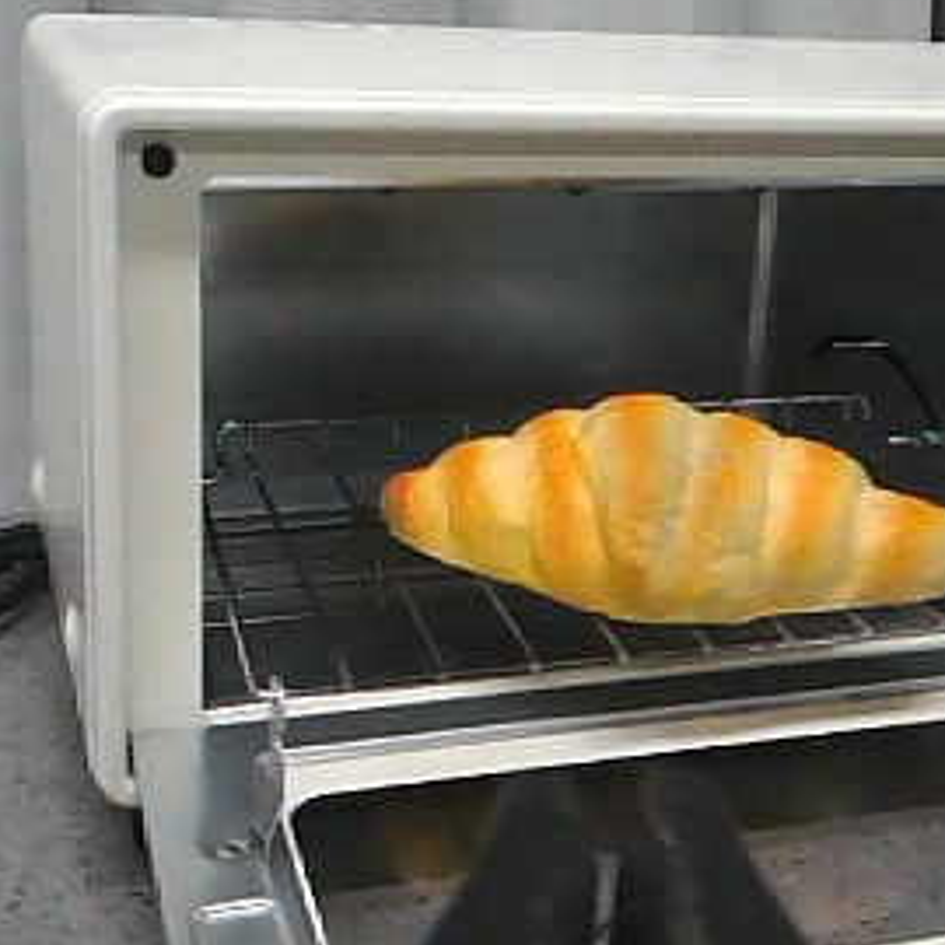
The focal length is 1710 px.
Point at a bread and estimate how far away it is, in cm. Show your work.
Pixel: (645, 509)
Edge pixels: (383, 509), (943, 509)
Size in the image = 943 - 383 = 560 px
Physical size ≈ 15.5 cm
Depth = focal length · physical size / size in the image = 1710 · 15.5 / 560 = 47.3 cm
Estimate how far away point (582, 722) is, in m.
0.472
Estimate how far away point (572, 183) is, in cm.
44.2
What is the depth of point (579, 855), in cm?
9.9
